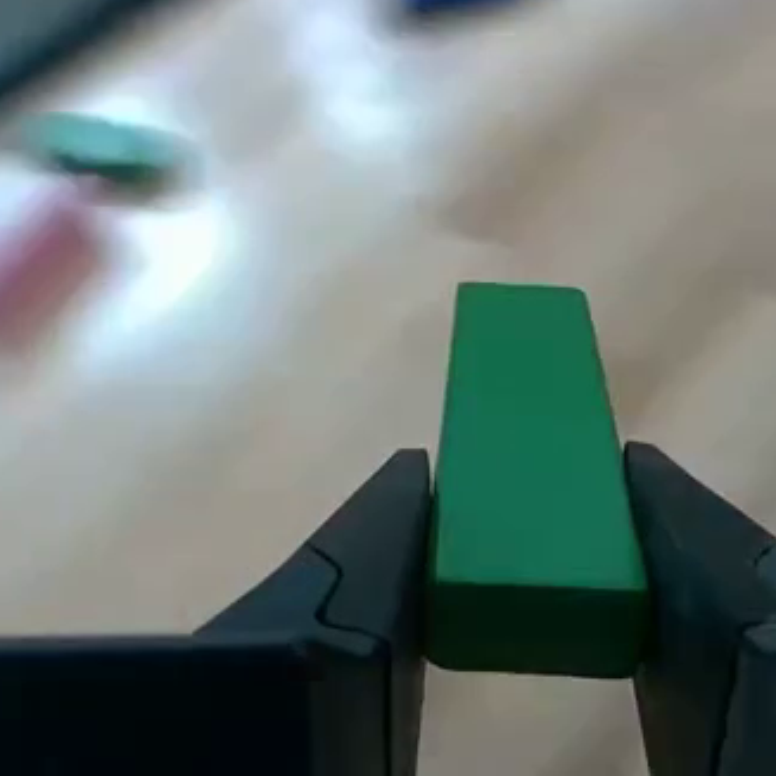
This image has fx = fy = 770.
the green block at column 537, row 456 width estimate: 23 mm
